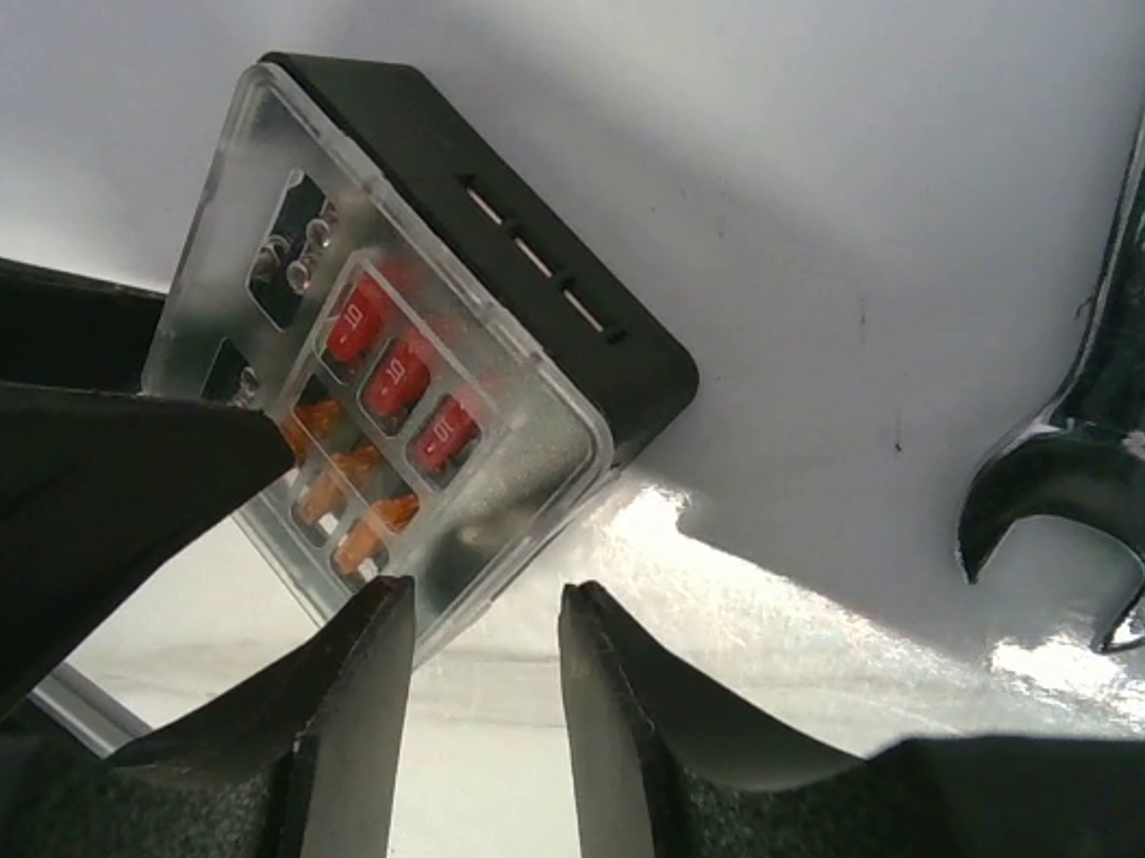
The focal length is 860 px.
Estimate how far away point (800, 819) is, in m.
0.043
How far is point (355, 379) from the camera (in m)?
0.148
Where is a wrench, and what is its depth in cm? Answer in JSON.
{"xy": [1100, 461], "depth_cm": 11.6}
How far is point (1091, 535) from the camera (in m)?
0.122
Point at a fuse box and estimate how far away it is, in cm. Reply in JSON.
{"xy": [381, 292], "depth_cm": 13.8}
